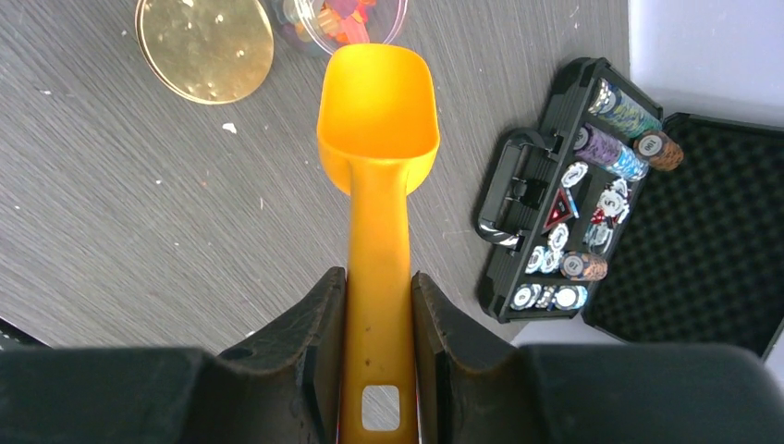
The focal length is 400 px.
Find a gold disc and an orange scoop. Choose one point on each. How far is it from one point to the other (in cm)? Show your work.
Gold disc: at (205, 37), depth ≈ 25.7 cm
Orange scoop: at (379, 138), depth ≈ 18.5 cm
Difference in the image plane ≈ 14.0 cm
Depth difference = 25.7 - 18.5 = 7.2 cm
Straight-line distance = √(difference in the image plane² + depth difference²) = √(14.0² + 7.2²) = 15.7 cm
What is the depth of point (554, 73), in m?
0.48
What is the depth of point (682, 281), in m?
0.54
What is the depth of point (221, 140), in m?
0.29
